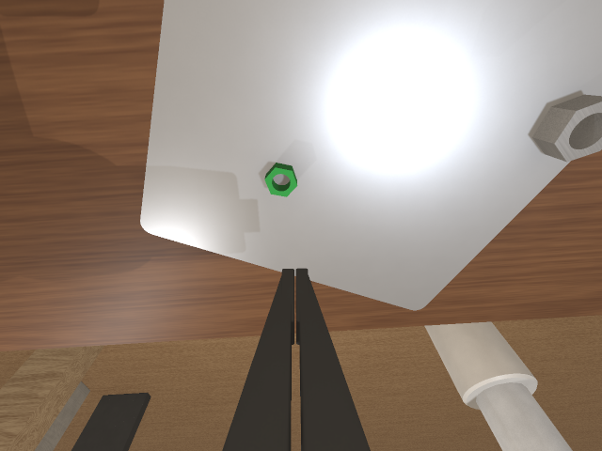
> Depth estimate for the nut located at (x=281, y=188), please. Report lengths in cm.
17.5 cm
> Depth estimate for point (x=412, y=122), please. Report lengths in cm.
16.0 cm
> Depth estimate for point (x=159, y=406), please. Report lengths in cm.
211.4 cm
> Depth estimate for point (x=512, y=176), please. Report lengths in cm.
18.1 cm
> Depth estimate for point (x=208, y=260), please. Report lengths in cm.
21.5 cm
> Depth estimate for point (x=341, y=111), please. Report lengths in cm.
15.5 cm
